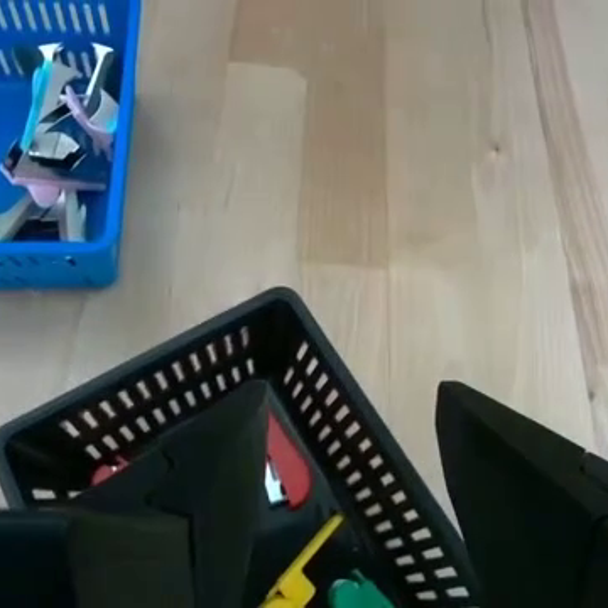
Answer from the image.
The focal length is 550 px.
Prompt: The black basket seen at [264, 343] sits on which side of the fingers, left or right? Reply in plain English.
Response: Confirmed: left.

Prompt: find the forward offset of the black basket from the fingertips along the gripper's pointing direction
Reply in plain English.
Response: Close to 0.106 metres.

